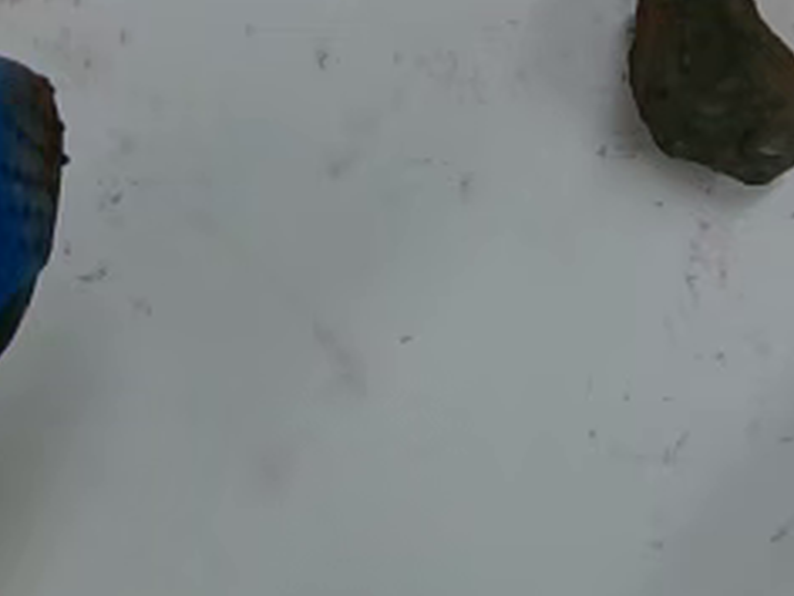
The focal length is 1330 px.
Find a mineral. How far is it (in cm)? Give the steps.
Location: (721, 75)
Edges: (648, 130), (775, 35)
Apparent size = sqrt((775 - 648)^2 + (130 - 35)^2) = 159 px
Physical size ≈ 2.0 cm
Distance from the camera = focal length * physical size / apparent size = 1330 * 2.0 / 159 = 16.7 cm
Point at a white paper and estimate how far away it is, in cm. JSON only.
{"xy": [408, 580], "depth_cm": 17.5}
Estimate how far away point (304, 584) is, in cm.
17.4
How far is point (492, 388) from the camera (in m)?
0.18
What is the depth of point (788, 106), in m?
0.16
